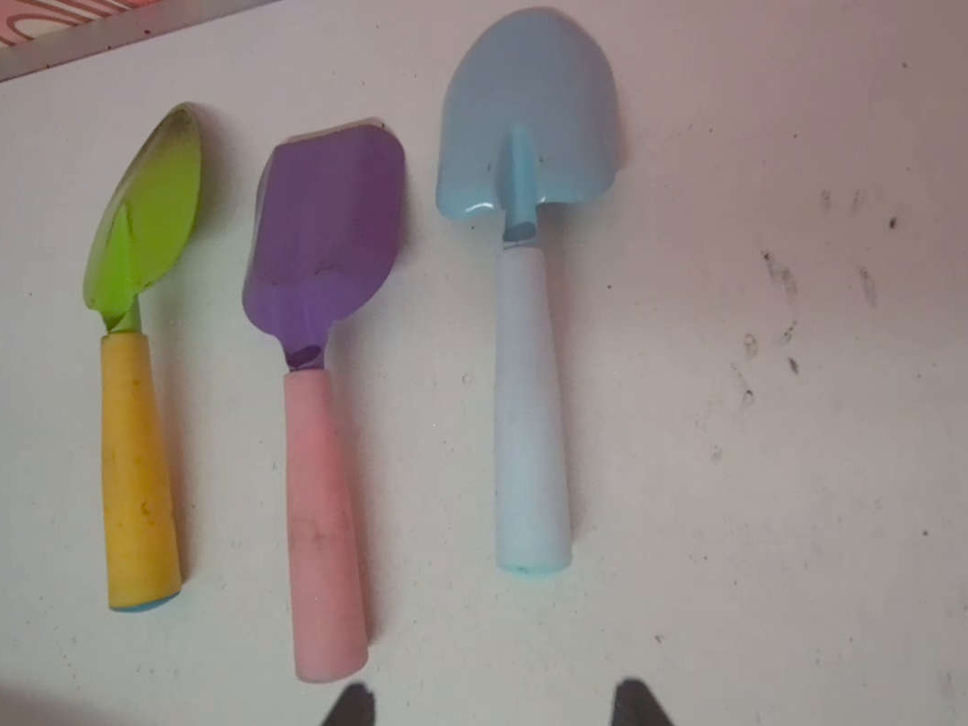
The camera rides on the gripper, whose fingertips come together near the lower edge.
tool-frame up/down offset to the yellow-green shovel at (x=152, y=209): Up by 2.9 cm.
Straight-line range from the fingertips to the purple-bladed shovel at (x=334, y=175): 20.5 cm.
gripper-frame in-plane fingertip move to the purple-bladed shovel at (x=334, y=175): Left by 6.5 cm; up by 4.3 cm.
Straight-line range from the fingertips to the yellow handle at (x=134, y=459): 20.0 cm.
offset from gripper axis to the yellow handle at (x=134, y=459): Left by 14.0 cm; down by 4.8 cm.
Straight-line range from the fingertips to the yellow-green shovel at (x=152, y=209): 24.5 cm.
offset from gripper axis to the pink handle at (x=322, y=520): Left by 6.0 cm; down by 5.1 cm.
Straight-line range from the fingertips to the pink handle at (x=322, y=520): 13.2 cm.
